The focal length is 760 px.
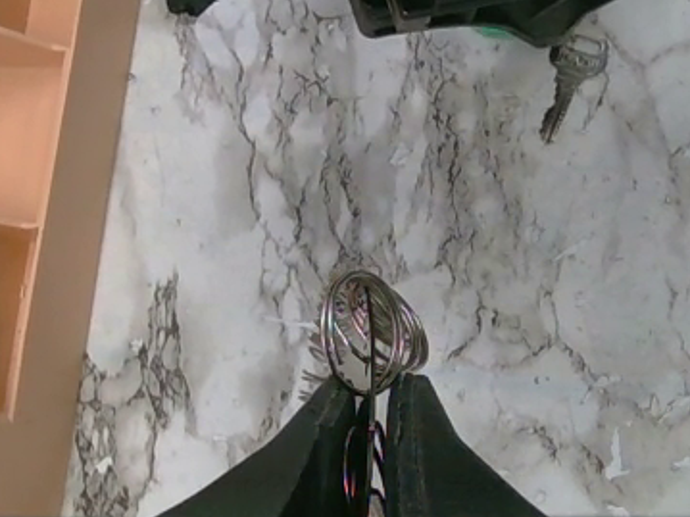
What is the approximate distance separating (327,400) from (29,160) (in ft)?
0.919

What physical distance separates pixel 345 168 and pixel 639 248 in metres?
0.132

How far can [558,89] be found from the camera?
32.1 cm

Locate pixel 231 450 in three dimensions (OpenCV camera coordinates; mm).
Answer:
(-49, 84, 329)

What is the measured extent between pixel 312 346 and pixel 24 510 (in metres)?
0.139

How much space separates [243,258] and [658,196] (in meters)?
0.182

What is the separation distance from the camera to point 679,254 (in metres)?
0.294

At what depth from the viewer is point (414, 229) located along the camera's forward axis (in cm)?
32.7

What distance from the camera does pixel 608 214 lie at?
12.00 inches

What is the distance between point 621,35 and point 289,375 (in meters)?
0.205

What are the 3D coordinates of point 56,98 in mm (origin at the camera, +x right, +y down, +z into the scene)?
(-131, -73, 361)

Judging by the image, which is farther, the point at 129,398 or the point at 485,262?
the point at 129,398

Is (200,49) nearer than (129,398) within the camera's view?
No

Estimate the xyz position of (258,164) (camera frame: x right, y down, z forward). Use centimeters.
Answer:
(-3.9, -4.3, 35.3)

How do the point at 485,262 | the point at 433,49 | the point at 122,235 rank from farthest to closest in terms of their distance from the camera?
the point at 122,235 → the point at 433,49 → the point at 485,262

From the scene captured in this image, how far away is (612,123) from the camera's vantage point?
312 mm

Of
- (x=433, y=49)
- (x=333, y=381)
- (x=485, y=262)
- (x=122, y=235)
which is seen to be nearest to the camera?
(x=333, y=381)

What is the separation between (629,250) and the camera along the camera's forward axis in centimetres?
30.0

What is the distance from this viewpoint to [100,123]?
14.28 inches

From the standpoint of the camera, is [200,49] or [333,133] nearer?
[333,133]

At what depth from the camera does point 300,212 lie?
34.3 cm

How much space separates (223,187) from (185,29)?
0.084 metres

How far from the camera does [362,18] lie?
0.228 metres
